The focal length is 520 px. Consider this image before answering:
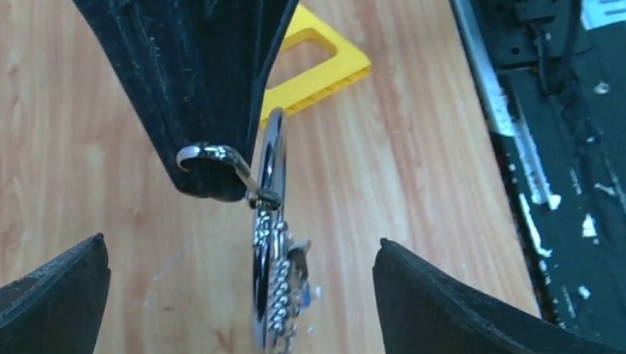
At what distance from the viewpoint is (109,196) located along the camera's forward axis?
0.376 m

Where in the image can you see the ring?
[272, 153]

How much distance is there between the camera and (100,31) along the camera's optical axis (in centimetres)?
9.2

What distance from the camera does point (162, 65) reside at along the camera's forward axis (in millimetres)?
92

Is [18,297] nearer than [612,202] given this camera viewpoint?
Yes

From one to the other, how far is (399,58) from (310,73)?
73 millimetres

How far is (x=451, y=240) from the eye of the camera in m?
0.365

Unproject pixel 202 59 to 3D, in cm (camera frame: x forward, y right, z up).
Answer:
(9.3, -2.0, 2.1)

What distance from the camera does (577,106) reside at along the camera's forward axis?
15.73 inches

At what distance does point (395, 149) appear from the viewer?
39.0cm

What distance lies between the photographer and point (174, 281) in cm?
35.3

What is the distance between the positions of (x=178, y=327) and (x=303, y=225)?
111mm

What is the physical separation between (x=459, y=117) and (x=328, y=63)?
10.4cm

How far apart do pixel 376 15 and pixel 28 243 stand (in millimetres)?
326

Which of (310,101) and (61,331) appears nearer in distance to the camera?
(61,331)

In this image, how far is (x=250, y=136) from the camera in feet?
0.358

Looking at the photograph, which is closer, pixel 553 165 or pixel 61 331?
pixel 61 331

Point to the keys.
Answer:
(276, 299)

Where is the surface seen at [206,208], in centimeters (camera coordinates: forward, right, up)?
(37.3, -7.9, -2.3)
